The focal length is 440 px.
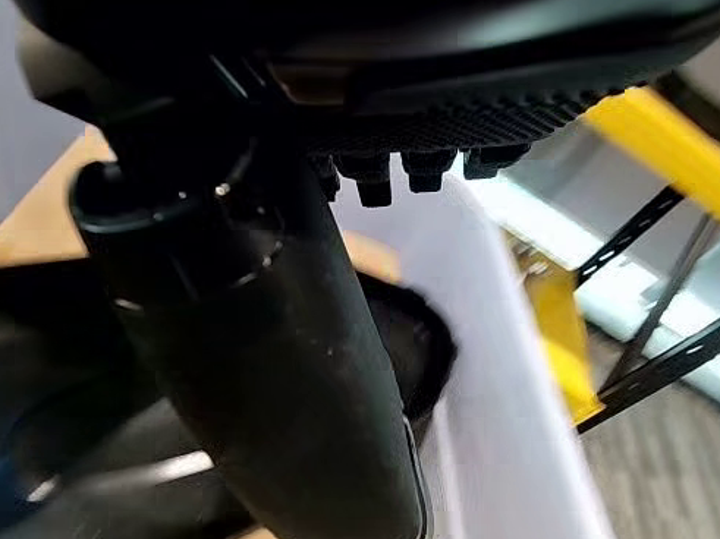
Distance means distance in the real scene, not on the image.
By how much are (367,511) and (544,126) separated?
0.238 feet

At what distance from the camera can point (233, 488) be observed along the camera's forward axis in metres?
0.08

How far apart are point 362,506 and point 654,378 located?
736 millimetres

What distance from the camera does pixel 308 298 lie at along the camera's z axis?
6.1 centimetres

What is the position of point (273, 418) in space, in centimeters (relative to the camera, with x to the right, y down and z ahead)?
(-1.3, 2.2, 6.6)

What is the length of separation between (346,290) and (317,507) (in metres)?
0.04

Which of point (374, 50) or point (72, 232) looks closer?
point (374, 50)

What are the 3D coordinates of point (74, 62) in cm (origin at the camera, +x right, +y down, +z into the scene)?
(-3.2, -2.3, 5.4)

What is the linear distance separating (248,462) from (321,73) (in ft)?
0.19

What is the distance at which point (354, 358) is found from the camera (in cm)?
6.8

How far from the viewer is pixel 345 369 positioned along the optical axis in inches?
2.62

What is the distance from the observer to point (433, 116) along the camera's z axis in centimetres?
6.0

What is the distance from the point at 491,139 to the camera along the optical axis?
2.69 inches

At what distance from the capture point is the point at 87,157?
31.8 cm

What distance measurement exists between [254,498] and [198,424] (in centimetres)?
2.0

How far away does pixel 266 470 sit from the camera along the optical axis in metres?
0.07

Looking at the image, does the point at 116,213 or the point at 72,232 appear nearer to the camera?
the point at 116,213

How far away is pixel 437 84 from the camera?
0.05 meters

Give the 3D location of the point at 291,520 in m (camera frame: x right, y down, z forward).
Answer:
(-0.013, 0.046, 0.078)
